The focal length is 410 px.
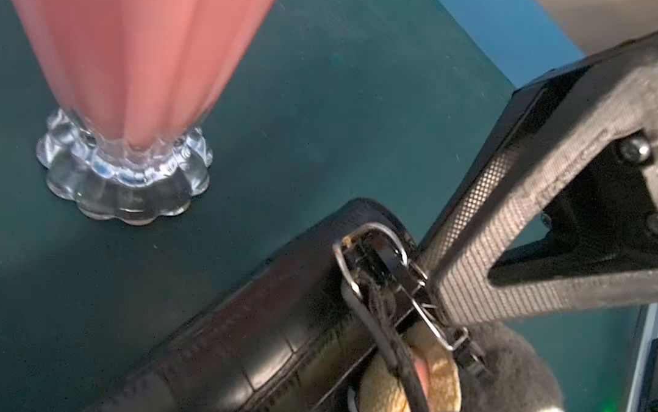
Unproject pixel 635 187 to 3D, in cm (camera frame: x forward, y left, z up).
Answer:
(9.5, -7.8, 0.4)

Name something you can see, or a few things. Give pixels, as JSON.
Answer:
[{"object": "plush penguin", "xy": [517, 400]}, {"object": "metal clasp", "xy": [435, 318]}, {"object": "tan ornament", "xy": [388, 397]}]

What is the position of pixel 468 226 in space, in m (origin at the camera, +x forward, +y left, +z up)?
(0.115, -0.041, -0.005)

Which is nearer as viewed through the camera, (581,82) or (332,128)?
(581,82)

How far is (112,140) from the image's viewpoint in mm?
211

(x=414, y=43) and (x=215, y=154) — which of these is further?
(x=414, y=43)

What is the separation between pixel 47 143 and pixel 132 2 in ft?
0.513

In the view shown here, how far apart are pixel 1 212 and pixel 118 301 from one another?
7.0 centimetres

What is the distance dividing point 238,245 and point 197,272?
0.027m

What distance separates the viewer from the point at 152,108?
175 millimetres

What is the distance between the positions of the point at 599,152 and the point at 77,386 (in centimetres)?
23.7

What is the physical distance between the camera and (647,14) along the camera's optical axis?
3.86 inches

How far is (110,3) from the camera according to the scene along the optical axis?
0.123m

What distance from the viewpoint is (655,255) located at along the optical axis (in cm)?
9.9

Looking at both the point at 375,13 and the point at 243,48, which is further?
the point at 375,13

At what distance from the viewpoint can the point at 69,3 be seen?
0.129 meters

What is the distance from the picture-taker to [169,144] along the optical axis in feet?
0.763

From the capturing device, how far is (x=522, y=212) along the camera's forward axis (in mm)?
103
